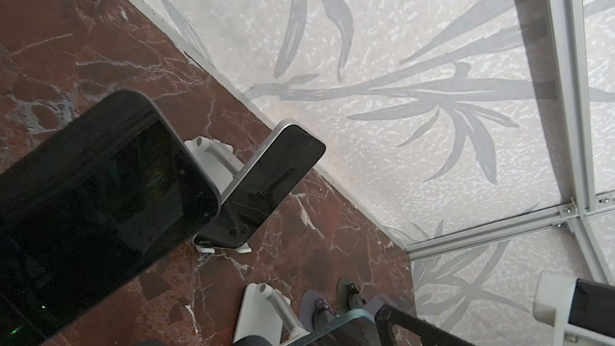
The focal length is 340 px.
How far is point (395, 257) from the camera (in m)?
0.787
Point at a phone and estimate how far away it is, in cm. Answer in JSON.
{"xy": [290, 152], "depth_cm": 30.4}
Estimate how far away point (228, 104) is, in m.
0.454
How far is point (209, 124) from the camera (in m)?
0.415
